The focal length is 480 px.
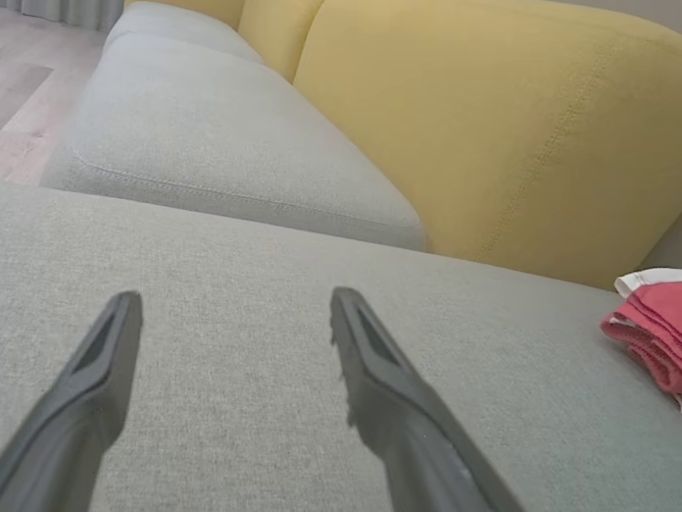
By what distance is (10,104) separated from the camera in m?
1.448

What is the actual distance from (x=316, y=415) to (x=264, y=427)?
0.033 m

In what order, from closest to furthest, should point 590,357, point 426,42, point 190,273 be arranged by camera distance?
point 190,273
point 590,357
point 426,42

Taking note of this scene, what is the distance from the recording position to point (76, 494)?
61mm

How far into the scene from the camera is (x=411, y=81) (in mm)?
969

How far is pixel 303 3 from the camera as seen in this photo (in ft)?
5.341

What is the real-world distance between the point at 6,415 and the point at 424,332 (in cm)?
28.4

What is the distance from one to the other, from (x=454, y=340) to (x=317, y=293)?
10.6 cm

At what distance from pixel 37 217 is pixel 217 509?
0.265m

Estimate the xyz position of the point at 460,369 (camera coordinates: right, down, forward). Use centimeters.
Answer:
(7.9, 7.8, 35.2)

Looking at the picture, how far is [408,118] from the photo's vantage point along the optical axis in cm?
95.4

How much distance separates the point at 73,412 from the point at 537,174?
0.721 meters

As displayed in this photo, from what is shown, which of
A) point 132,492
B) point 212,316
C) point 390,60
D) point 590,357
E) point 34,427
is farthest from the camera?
point 390,60

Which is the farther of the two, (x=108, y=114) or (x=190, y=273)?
(x=108, y=114)

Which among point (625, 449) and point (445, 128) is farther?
point (445, 128)

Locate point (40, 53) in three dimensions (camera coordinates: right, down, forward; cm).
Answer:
(-149.0, -103.3, 215.2)

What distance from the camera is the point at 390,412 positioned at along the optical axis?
8.0 centimetres

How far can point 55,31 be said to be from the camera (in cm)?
265.3

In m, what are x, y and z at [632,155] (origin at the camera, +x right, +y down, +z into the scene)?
(0.373, -0.131, 0.712)

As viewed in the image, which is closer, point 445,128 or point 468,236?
point 468,236

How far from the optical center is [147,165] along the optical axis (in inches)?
22.68

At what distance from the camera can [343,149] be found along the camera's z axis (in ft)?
2.927

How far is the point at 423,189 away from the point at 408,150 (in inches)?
4.18
